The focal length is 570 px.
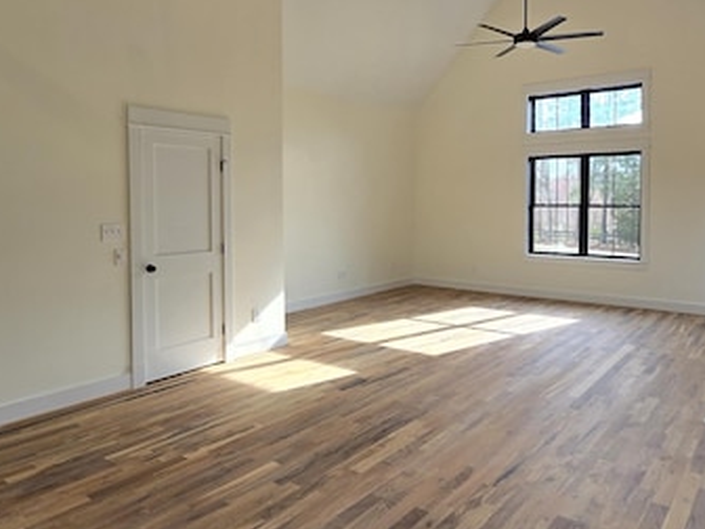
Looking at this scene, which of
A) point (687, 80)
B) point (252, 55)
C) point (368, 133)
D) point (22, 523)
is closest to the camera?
point (22, 523)

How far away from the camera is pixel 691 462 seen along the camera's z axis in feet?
10.2

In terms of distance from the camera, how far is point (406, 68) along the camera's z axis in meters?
8.20

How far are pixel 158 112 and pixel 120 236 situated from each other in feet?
3.32

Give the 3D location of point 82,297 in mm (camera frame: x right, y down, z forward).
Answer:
(-1914, 215, 4257)

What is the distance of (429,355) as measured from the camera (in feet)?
17.6

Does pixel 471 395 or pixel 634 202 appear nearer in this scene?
pixel 471 395

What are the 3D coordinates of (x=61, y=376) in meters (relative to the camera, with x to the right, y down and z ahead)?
(-2.01, 0.77, 4.19)

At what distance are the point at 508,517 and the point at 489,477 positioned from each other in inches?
14.9

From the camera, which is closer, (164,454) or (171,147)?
(164,454)

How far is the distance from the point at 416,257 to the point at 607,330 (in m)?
4.04

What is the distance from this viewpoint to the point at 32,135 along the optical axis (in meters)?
3.88

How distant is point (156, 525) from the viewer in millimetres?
2724

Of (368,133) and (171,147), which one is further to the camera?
(368,133)

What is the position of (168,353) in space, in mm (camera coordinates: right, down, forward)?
(-1479, 709, 4838)

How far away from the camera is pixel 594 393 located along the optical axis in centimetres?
422

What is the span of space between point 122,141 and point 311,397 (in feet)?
7.80

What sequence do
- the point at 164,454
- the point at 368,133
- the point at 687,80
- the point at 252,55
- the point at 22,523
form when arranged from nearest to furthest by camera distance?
the point at 22,523 → the point at 164,454 → the point at 252,55 → the point at 687,80 → the point at 368,133

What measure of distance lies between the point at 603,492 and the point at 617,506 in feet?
0.45

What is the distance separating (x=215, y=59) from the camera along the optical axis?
490 cm

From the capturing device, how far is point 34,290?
13.1 feet

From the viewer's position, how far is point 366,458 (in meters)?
3.31

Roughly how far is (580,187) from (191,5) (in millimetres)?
5595
